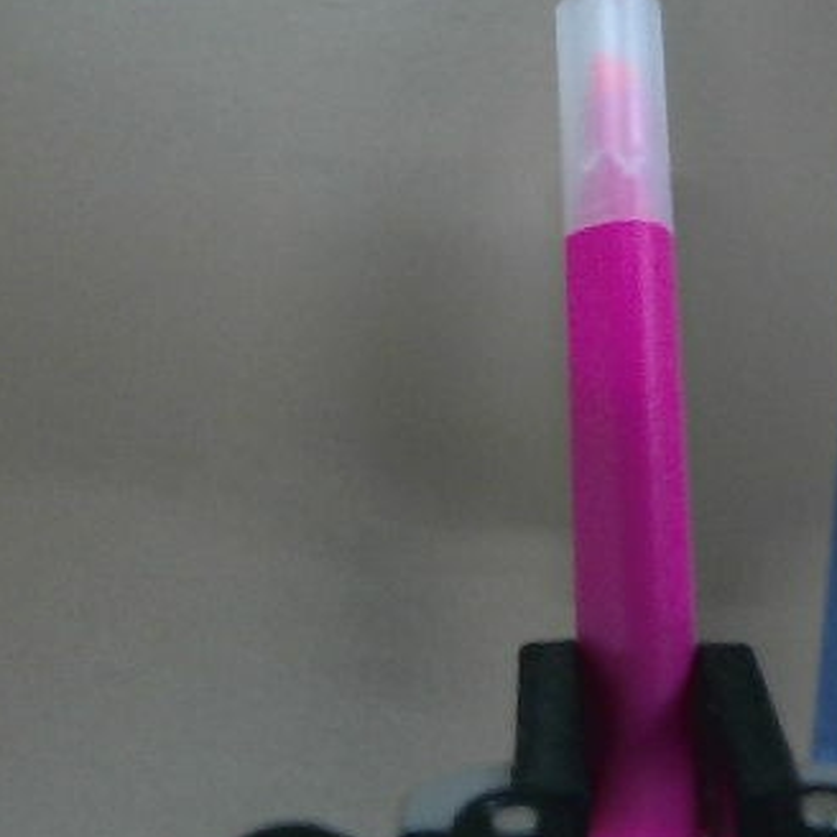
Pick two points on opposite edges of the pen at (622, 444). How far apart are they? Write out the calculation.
True size ≈ 1.5 cm
Endpoints: (572, 446), (685, 442)
Size in the image = √((685 − 572)² + (446 − 442)²) = 113 px
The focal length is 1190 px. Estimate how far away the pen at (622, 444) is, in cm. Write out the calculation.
Distance from the camera = focal length × true size ÷ size in the image = 1190 × 1.5 ÷ 113 = 15.8 cm
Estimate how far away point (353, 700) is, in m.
0.18
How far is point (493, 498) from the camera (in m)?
0.19
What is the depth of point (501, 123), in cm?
20.1
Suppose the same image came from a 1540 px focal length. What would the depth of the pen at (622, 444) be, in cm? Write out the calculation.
Distance from the camera = focal length × true size ÷ size in the image = 1540 × 1.5 ÷ 113 = 20.4 cm
